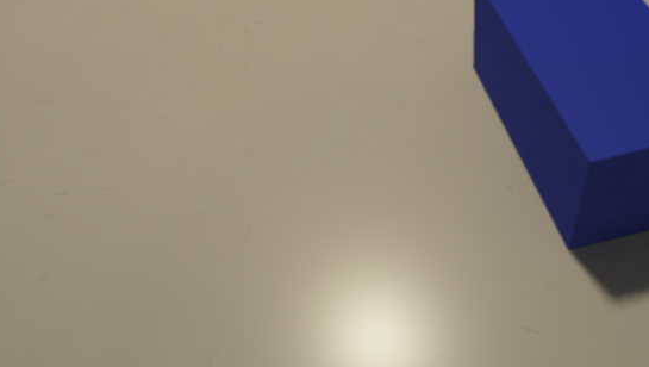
> what depth is the point at (480, 13) at
A rough figure will do.
0.24 meters
> Checking: how far is the block at (600, 98) from the point at (648, 312)? A rough figure will do.
0.07 meters
> Of the block at (600, 98) and the point at (270, 256), which sits deeper in the scene?
the point at (270, 256)
> Of the point at (272, 148) and the point at (648, 312), which one is farther from the camera?
the point at (272, 148)
> how far away is the point at (332, 346) from the camera in this shot
A rough figure will do.
0.20 meters
> Give the 3D distance separating the point at (332, 346) and the point at (259, 51). A rough figure will do.
0.16 meters
